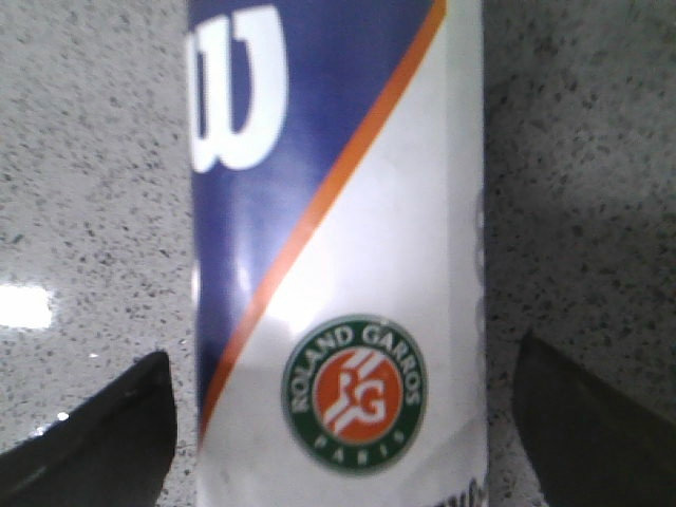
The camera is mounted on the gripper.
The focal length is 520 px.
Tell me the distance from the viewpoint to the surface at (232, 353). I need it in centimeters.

~10.5 cm

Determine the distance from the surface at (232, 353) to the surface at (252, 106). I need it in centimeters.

~4.9 cm

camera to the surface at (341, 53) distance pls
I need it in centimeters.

~9.7 cm

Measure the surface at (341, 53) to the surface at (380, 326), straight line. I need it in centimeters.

~5.2 cm

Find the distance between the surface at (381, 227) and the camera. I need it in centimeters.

~9.9 cm

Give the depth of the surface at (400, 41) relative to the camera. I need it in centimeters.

~9.9 cm

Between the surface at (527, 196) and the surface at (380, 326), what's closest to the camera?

the surface at (380, 326)

